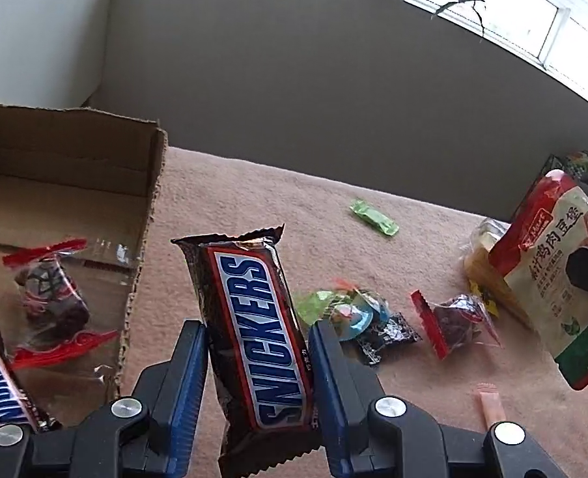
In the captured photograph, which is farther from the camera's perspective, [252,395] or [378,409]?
[252,395]

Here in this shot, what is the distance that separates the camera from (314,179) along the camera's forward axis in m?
0.40

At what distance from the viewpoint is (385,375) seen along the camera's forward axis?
246 millimetres

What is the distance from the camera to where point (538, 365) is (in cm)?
29.5

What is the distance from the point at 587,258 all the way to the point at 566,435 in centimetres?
19.4

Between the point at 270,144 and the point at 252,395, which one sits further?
the point at 270,144

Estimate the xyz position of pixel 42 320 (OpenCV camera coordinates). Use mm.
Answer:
(-123, 42, 168)

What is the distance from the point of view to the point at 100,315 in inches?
8.23

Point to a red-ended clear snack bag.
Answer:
[51,297]

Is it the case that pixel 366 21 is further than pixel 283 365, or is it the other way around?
pixel 366 21

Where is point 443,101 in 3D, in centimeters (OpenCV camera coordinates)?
(33.9, -30.2, 81.5)

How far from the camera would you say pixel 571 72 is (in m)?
1.54

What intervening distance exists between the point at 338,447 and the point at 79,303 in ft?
0.51

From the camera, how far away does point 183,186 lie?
0.33 meters

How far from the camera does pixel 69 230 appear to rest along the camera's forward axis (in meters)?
0.25

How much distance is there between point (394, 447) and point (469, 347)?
0.821 ft

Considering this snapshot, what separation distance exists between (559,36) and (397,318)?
1.90 meters

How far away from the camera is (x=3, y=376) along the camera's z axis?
0.14 m
